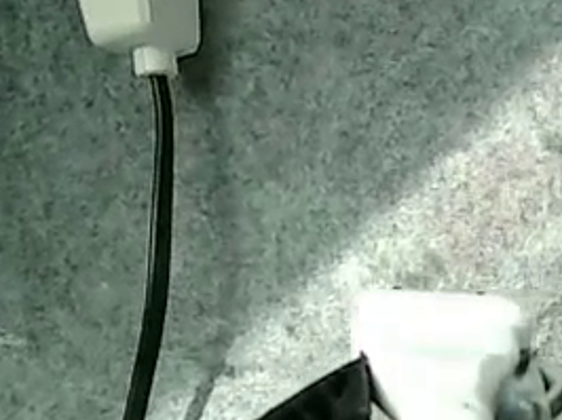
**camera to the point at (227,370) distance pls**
25.9 cm

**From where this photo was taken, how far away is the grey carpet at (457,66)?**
24.4 cm

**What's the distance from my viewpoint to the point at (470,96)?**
24.2 cm

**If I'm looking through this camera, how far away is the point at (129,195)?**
27.3 cm

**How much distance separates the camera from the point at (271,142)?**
26.0 cm

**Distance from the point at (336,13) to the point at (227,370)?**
9.9 cm

